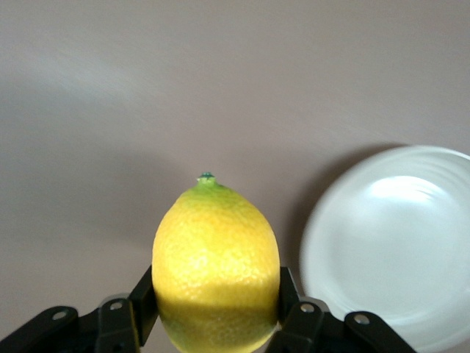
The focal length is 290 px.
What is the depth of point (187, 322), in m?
0.117
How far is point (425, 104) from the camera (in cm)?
25.7
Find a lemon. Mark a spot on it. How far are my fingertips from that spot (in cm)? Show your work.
Where the fingertips would meet: pixel (219, 287), depth ≈ 16.4 cm
Lemon: pixel (216, 254), depth ≈ 11.6 cm
Ahead = object depth - fingertip depth = 11.6 - 16.4 = -4.8 cm
Right of the fingertips ≈ 0.2 cm
Down from the fingertips ≈ -3.2 cm
Distance = √(ahead² + right² + down²) = √((-4.8)² + 0.2² + (-3.2)²) = 5.8 cm
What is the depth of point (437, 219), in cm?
26.1
